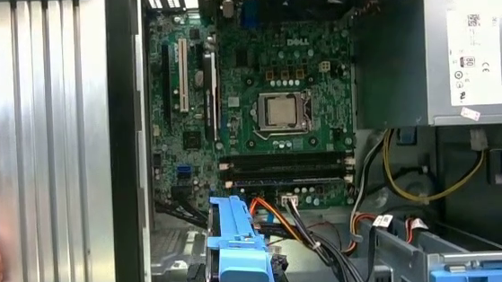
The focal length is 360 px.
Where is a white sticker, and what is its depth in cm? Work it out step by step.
Pixel: (472, 28)
Opposite edges: (473, 10), (477, 104)
Apparent size = √((477 − 473)² + (104 − 10)²) = 94 px
True size ≈ 7.8 cm
Depth = focal length × true size / apparent size = 360 × 7.8 / 94 = 29.9 cm
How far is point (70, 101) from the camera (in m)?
0.449
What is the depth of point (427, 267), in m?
0.288
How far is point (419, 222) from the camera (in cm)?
37.5
